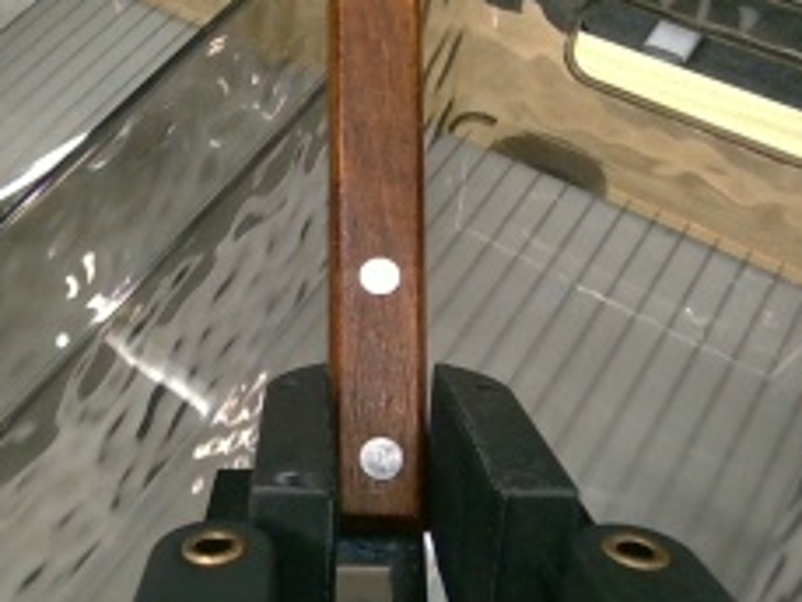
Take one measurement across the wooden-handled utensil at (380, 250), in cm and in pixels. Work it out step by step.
Real size ≈ 1.2 cm
Edge pixels: (330, 250), (422, 250)
Size in the image = 422 - 330 = 92 px
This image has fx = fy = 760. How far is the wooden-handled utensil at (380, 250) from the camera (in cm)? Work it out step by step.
Distance = focal length * real size / size in the image = 760 * 1.2 / 92 = 9.9 cm
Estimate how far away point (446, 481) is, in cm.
8.9
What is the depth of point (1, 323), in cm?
18.9
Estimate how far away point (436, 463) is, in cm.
9.3
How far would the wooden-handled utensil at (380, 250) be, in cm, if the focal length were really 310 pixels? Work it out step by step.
Distance = focal length * real size / size in the image = 310 * 1.2 / 92 = 4.0 cm
